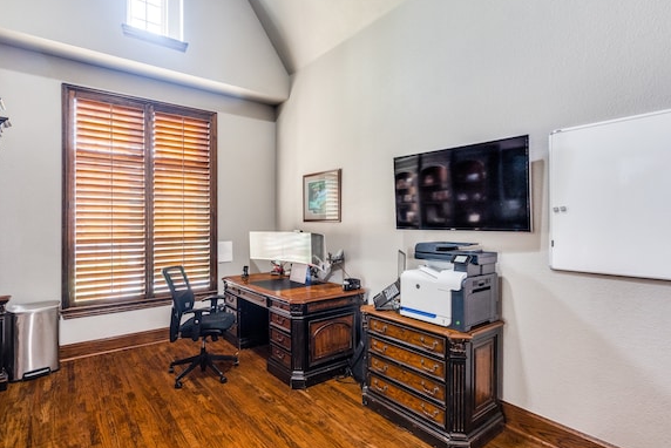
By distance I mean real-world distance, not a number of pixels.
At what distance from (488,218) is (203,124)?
3658 mm

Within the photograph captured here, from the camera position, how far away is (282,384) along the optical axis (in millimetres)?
3169

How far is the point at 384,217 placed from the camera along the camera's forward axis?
3431 mm

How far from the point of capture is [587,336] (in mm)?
2160

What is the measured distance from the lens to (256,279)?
4.06m

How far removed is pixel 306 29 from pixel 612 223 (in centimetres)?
356

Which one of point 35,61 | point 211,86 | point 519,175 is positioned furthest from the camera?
point 211,86

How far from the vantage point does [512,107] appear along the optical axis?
2.48 metres

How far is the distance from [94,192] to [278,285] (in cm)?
225

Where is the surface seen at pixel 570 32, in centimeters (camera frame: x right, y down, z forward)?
(146, -119, 218)

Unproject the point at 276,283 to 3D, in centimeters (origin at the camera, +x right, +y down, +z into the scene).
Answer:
(-64, 64, 386)

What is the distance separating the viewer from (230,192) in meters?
4.75

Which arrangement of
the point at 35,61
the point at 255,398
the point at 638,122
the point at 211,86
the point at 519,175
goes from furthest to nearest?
the point at 211,86
the point at 35,61
the point at 255,398
the point at 519,175
the point at 638,122

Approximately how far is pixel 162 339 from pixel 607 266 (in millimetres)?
4374

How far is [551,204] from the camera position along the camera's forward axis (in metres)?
2.26

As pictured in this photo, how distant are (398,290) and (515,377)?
98 cm

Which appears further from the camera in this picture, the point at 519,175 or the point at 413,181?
the point at 413,181

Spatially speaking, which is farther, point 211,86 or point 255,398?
point 211,86

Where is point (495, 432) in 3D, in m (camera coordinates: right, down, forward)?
(1.07, 1.40, 2.43)

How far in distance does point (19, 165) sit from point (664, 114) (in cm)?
502

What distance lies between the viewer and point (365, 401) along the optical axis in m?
2.78

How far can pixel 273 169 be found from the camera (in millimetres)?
5117

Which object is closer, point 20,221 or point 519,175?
point 519,175
